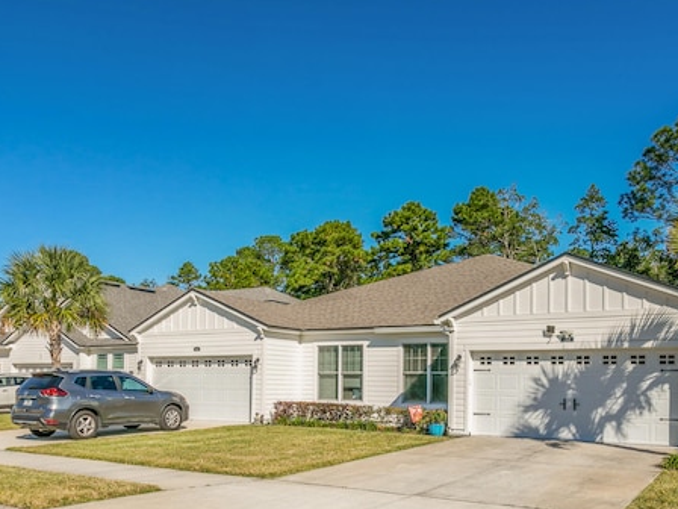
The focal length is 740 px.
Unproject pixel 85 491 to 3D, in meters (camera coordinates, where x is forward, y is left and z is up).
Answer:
(10.48, 3.59, -3.36)

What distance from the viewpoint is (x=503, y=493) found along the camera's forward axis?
10720 mm

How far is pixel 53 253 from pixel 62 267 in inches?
25.0

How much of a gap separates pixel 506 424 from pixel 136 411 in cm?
957

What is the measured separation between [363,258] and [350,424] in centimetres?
3024

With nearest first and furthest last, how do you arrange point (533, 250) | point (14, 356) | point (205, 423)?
point (205, 423)
point (14, 356)
point (533, 250)

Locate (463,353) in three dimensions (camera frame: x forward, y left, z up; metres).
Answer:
(19.04, -3.24, -2.58)

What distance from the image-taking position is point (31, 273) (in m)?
27.4

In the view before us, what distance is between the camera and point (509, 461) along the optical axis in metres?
14.0

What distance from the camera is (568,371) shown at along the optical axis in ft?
57.6

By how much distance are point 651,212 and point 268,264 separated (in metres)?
37.9

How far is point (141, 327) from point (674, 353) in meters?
17.1

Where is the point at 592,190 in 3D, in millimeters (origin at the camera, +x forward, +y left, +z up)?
(48906, -16930, 4286)

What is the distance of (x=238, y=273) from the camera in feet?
193

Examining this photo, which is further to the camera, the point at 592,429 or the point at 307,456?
the point at 592,429

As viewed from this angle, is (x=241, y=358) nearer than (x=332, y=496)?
No

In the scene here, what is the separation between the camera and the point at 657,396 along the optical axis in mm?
16323

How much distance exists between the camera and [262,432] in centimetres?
1941

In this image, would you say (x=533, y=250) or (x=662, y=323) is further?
(x=533, y=250)

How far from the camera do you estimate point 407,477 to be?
39.5 ft

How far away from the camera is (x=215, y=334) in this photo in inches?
941

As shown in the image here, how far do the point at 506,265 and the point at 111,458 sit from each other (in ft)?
52.0

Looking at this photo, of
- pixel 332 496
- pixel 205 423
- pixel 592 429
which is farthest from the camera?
pixel 205 423
